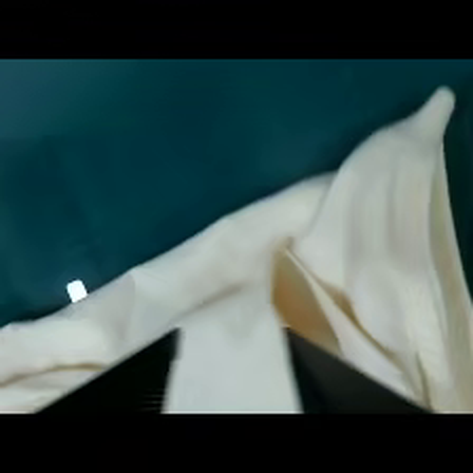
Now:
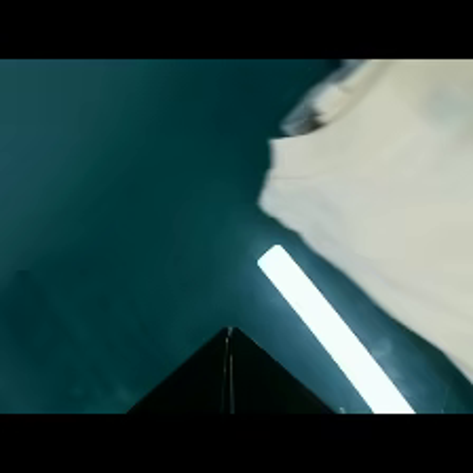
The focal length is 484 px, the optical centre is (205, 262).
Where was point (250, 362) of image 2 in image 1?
on the gripper
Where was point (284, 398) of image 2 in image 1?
on the gripper
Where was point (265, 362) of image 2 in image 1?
on the gripper
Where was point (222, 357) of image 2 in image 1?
on the gripper
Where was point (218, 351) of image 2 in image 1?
on the gripper
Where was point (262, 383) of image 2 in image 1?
on the gripper
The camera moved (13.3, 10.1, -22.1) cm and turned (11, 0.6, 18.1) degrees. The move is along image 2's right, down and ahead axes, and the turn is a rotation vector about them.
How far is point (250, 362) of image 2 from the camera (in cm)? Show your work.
In image 1: it moves with the camera, so can't triangulate
Depth by eye ≈ 13.5 cm
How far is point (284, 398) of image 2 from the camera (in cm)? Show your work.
In image 1: it moves with the camera, so can't triangulate
Depth by eye ≈ 11.1 cm
